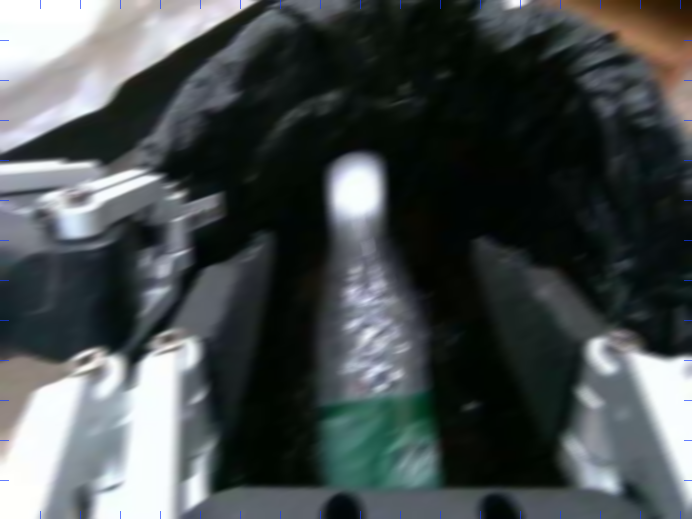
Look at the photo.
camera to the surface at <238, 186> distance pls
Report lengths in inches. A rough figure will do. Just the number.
8
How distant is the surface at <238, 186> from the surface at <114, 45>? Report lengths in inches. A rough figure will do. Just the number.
11
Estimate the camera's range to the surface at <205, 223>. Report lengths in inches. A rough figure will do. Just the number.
7
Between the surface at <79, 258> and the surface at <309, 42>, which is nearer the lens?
surface at <79, 258>
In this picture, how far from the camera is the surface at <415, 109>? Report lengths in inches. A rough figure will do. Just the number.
9
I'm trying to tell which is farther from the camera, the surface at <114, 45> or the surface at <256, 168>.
surface at <114, 45>
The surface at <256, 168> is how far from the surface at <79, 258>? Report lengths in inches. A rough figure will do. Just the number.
5
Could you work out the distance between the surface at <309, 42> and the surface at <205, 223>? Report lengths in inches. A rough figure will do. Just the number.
4
